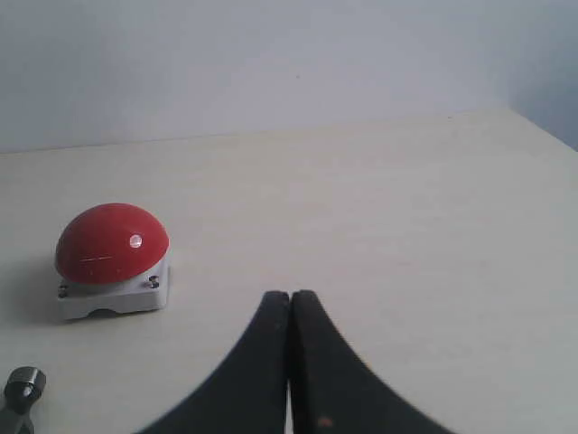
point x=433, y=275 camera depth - 0.408 m
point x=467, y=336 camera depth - 0.349 m
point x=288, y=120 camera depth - 0.696 m
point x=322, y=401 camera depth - 0.069 m
